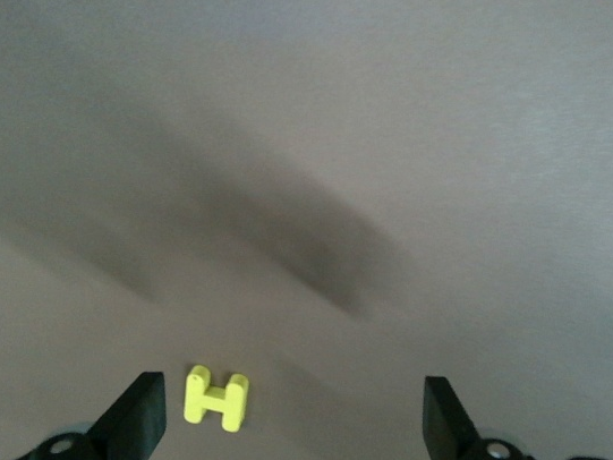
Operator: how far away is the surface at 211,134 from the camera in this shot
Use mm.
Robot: About 182 mm
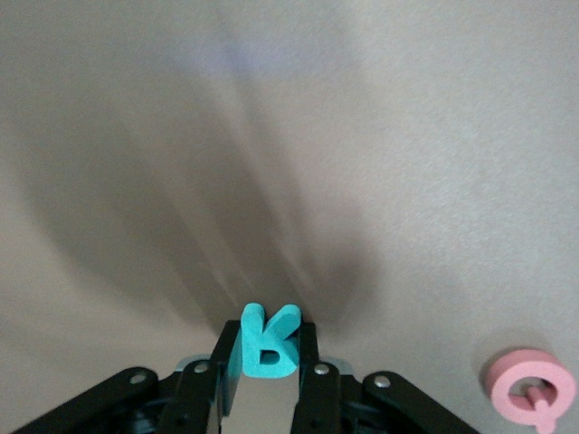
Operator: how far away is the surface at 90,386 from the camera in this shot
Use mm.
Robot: About 180 mm
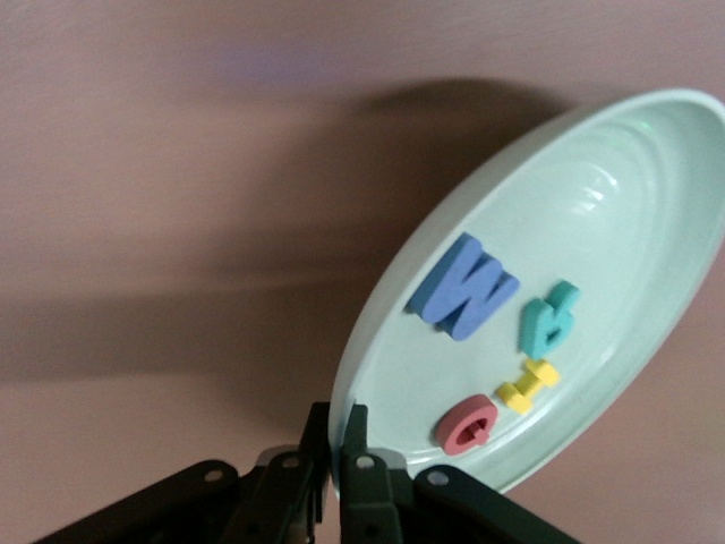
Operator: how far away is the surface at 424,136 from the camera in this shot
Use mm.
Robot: About 167 mm
